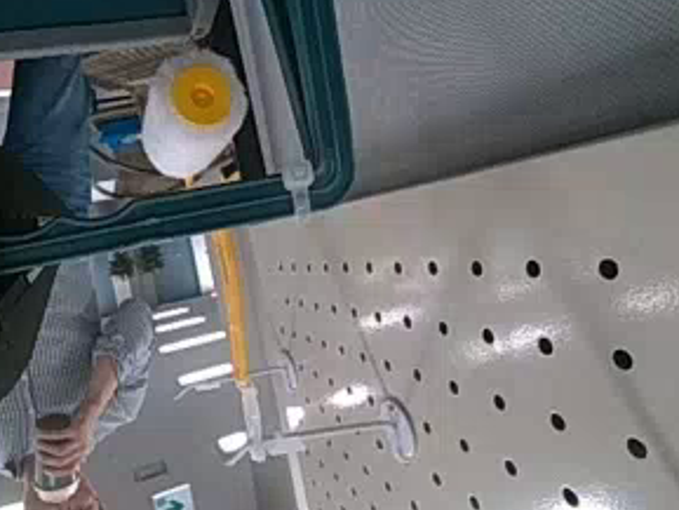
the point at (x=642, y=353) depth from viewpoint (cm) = 16.3
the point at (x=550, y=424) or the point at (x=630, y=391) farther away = point at (x=550, y=424)
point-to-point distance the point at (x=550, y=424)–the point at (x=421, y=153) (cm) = 15.0
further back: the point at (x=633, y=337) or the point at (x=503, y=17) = point at (x=503, y=17)
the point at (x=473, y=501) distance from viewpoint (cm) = 25.6
